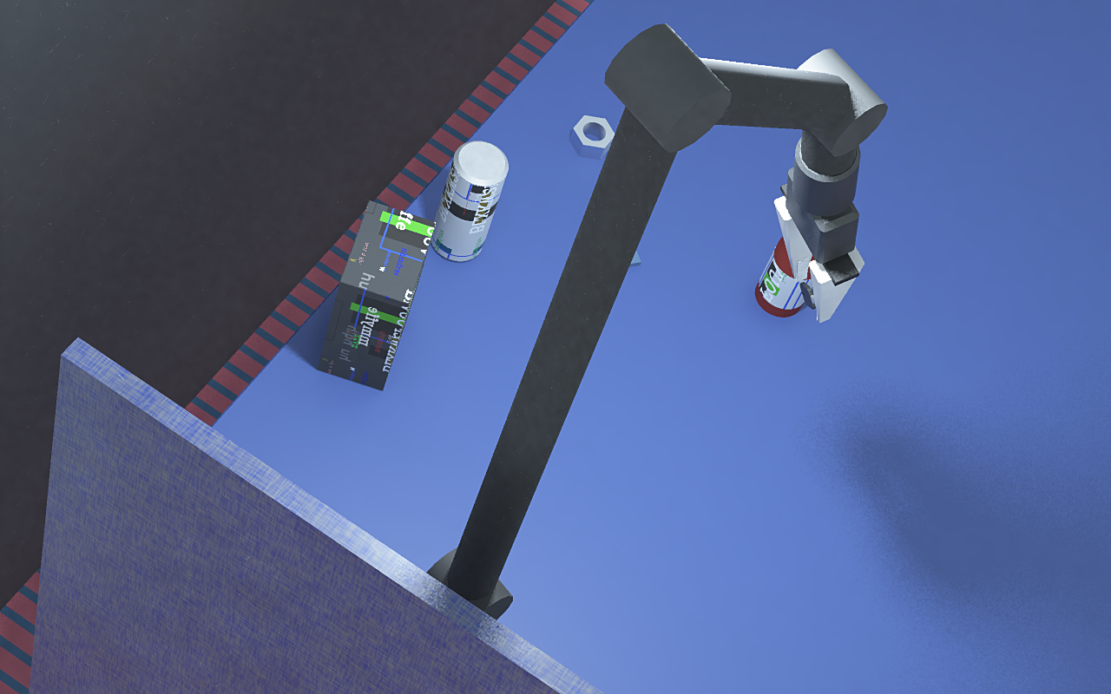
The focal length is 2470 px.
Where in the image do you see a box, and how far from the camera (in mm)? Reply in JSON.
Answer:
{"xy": [376, 295], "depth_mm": 2205}

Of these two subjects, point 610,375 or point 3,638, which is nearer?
point 610,375

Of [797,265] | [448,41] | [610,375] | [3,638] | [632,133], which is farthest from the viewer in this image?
[448,41]

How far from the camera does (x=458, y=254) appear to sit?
7.914ft

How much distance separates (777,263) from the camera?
2423mm

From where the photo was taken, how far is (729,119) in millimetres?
1563

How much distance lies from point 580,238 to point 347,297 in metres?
0.634

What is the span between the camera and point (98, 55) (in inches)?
92.77

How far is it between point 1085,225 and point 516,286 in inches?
25.20

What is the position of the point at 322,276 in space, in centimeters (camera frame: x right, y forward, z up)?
(-33.3, 353.1, 10.1)

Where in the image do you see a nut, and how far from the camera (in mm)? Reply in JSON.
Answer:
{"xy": [594, 129], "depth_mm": 2543}

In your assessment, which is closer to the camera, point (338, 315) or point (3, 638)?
point (338, 315)

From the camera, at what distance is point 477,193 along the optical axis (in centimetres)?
232.9

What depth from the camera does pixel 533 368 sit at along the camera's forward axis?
1745 mm

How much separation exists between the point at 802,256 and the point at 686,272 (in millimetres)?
453

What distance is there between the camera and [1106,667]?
233.5 cm

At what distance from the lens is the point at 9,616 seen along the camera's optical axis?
10.320 ft

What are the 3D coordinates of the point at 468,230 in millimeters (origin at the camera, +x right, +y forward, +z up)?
(-84, 2378, 112)

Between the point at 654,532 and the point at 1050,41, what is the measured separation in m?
0.830
